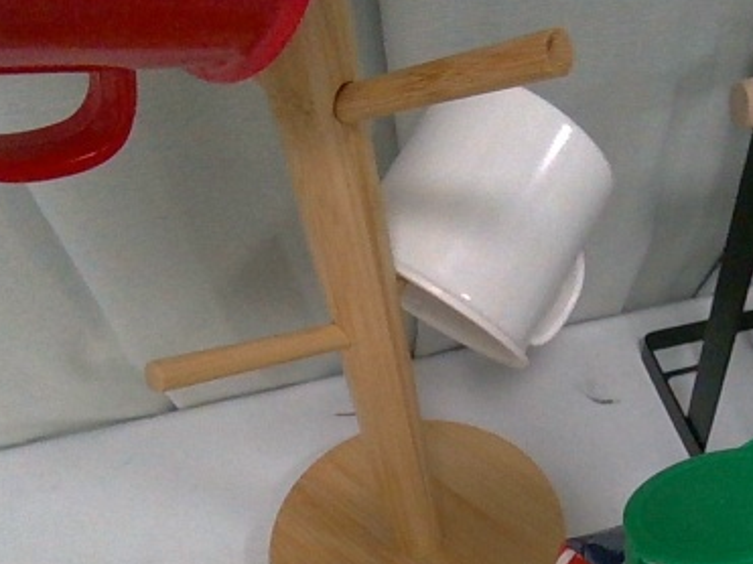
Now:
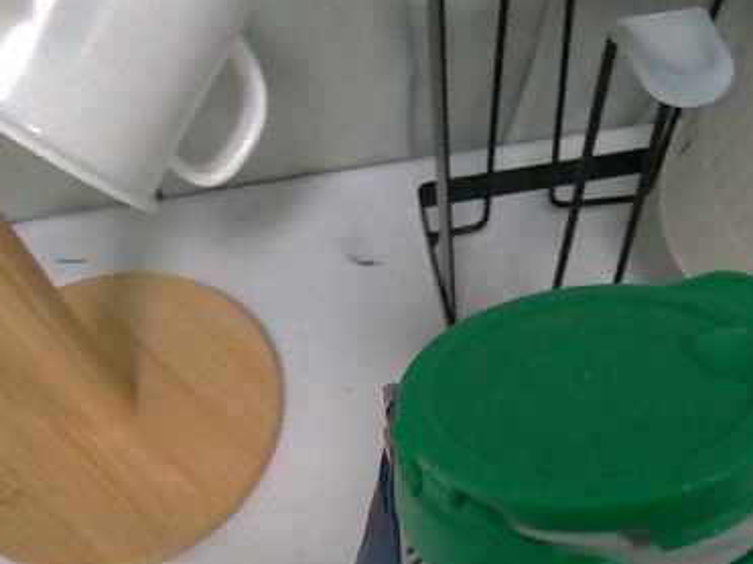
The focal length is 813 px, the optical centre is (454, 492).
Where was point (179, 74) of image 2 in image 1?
[566, 263]
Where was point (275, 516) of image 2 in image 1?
out of view
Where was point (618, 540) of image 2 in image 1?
moved
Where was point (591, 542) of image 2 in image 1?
moved
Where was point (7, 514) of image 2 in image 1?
out of view
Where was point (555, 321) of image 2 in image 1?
moved
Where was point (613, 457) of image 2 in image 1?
moved
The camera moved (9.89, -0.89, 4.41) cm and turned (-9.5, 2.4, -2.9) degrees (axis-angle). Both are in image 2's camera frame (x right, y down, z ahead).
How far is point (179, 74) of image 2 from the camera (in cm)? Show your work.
Match in image 1: (566, 263)
Lens distortion: small
Without the rotation = (566, 263) rotated by (9.5, -2.4, 2.9) degrees = (553, 116)
Parallax in x = 553 - 179 = 374 px
Pixels from centre = 553 - 454 = 99 px
Depth = (focal length * move right - pixels from centre * move ahead) / parallax = (813 * 9.89 - 99 * 4.41) / 374 = (8040.57 - 436.59) / 374 = 7603.98 / 374 = 20.3 cm
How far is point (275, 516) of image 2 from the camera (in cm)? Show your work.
Match in image 1: out of view, so can't triangulate
Depth ~ 29.4 cm
